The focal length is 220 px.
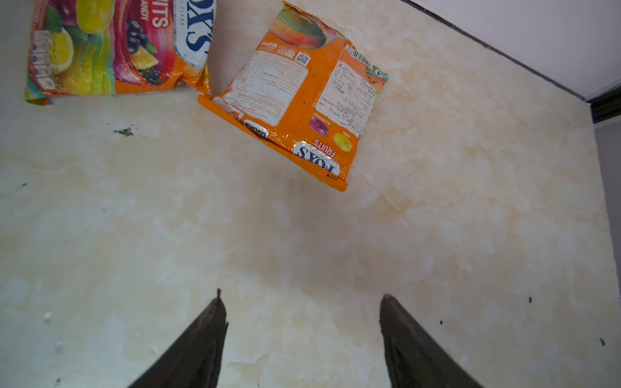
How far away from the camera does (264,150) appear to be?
20.0 centimetres

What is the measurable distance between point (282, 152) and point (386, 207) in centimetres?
11.6

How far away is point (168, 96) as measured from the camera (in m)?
0.19

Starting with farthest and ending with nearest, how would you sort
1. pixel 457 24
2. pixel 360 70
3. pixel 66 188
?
pixel 457 24 → pixel 360 70 → pixel 66 188

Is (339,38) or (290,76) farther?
(339,38)

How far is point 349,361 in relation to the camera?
17.5 cm

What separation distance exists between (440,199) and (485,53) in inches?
9.38

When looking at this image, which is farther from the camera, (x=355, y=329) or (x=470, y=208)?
(x=470, y=208)

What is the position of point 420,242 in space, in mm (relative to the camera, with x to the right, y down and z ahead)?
(118, 55, 215)

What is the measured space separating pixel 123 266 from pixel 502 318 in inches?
13.48

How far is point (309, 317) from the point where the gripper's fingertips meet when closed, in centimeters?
9.7

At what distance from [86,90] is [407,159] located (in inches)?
11.28

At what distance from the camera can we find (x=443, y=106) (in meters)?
0.27

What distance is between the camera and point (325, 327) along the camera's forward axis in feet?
0.58

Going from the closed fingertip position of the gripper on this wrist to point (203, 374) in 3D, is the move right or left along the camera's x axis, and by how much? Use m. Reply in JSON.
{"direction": "left", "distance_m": 0.034}

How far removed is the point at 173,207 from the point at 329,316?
0.15 meters

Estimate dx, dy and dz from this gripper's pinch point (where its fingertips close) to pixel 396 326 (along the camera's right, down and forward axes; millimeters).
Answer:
(35, -2, -16)

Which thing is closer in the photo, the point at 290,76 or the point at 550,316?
the point at 290,76

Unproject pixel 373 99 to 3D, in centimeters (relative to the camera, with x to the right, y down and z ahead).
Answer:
(6.9, -7.6, 20.7)

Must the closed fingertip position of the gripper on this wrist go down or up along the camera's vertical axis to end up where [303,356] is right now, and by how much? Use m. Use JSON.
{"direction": "down", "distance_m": 0.075}

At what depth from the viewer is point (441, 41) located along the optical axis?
0.971 ft

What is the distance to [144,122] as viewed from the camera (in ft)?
0.59

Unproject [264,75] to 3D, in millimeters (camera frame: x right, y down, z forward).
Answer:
(-32, -87, 187)

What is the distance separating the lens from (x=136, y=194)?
0.17 meters

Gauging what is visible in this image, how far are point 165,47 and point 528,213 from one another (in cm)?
40.7

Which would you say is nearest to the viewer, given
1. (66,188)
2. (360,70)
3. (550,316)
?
(66,188)

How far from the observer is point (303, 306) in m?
0.18
